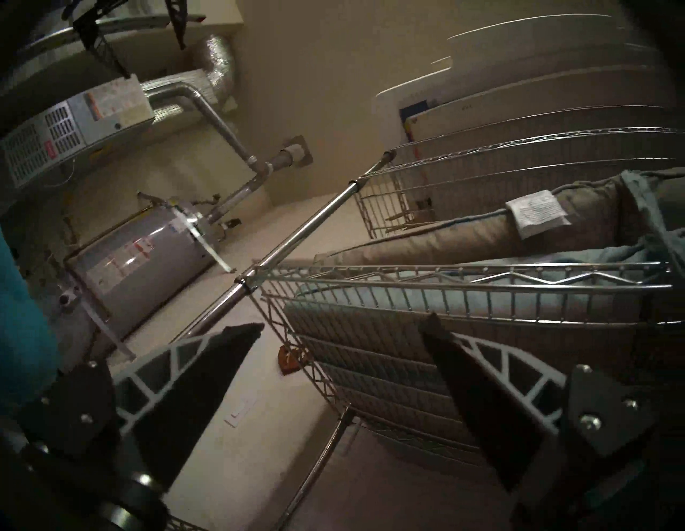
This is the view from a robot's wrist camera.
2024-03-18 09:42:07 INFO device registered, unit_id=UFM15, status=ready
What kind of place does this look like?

A utility or storage room

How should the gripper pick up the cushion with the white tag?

Grip a fold of its soft fabric firmly and lift it slowly so it doesn't snag on the wire rack.

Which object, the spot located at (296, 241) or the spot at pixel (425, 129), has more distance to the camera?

the spot at pixel (425, 129)

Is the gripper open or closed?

The gripper is open, with its two fingers spread well apart.

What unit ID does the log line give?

The unit ID in the log line is UFM15.

